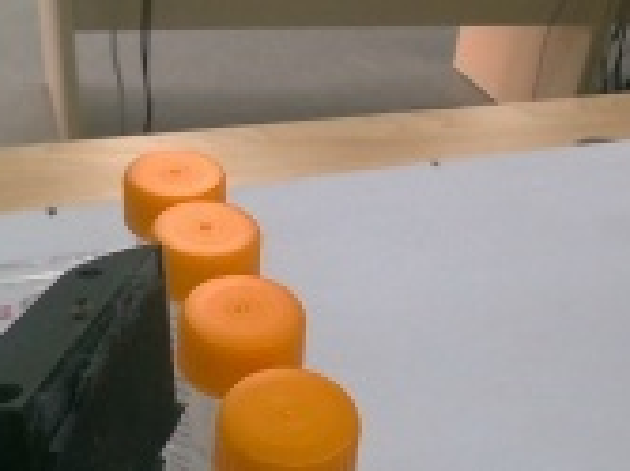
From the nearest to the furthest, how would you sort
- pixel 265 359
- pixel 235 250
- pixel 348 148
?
1. pixel 265 359
2. pixel 235 250
3. pixel 348 148

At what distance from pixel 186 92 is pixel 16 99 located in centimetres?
40.5

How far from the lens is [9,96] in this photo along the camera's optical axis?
6.731 ft

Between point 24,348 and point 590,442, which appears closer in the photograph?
point 24,348

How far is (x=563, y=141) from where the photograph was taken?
53.5cm

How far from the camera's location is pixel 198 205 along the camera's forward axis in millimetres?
161

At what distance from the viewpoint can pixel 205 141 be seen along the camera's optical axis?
0.489 meters

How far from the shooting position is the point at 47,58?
6.236 feet

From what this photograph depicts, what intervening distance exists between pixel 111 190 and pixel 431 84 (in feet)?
6.587

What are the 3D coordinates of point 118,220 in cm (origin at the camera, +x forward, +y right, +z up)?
(37.6, -8.8, 0.6)

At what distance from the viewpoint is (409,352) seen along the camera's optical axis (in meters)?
0.317

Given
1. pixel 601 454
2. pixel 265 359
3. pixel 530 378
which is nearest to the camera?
pixel 265 359

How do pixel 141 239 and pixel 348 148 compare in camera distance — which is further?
pixel 348 148

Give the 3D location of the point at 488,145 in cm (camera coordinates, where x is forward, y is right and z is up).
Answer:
(52.1, 11.1, 5.7)

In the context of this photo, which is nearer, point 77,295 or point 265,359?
point 77,295

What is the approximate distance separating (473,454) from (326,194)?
0.175m

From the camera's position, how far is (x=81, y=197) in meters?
0.425

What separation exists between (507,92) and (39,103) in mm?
1197

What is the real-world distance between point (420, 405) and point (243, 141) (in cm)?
24.6

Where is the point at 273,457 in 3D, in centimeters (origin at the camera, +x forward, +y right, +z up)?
(11.2, -0.6, -3.1)

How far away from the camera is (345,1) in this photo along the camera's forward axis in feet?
5.336

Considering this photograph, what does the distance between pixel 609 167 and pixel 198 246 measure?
373 mm

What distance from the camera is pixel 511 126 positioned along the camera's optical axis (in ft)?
1.796
